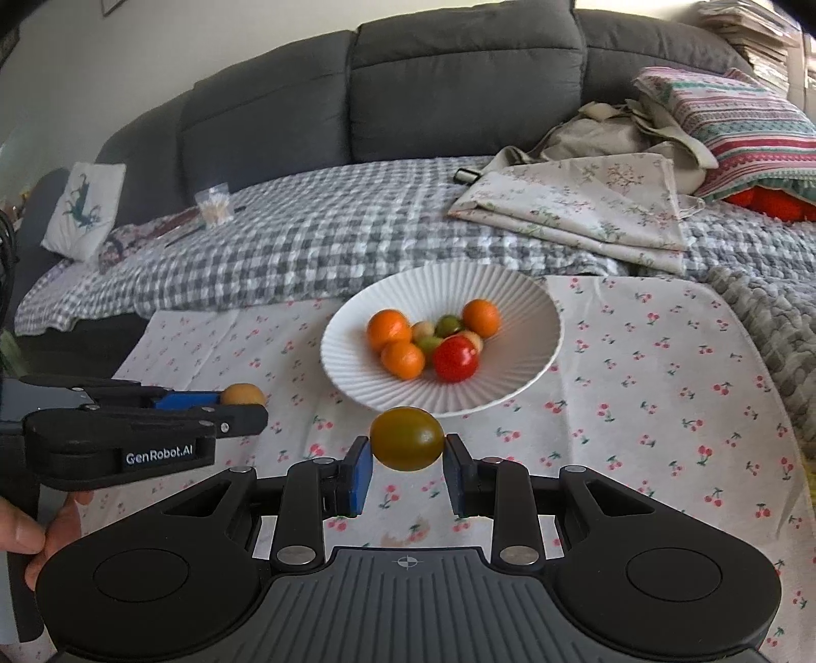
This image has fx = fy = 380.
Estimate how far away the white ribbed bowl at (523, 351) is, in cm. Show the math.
True size ≈ 20.8 cm
Edges: (327, 373), (556, 308)
Size in pixels = sqrt((556 - 327)^2 + (373 - 308)^2) = 238 px
Distance = focal length * true size / size in pixels = 380 * 20.8 / 238 = 33.2 cm
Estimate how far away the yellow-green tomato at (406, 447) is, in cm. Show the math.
True size ≈ 2.4 cm
Edges: (406, 407), (406, 471)
Size in pixels = 471 - 407 = 64 px
Distance = focal length * true size / size in pixels = 380 * 2.4 / 64 = 14.2 cm
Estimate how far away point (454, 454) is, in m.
0.118
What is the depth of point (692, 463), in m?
0.214
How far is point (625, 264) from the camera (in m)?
0.396
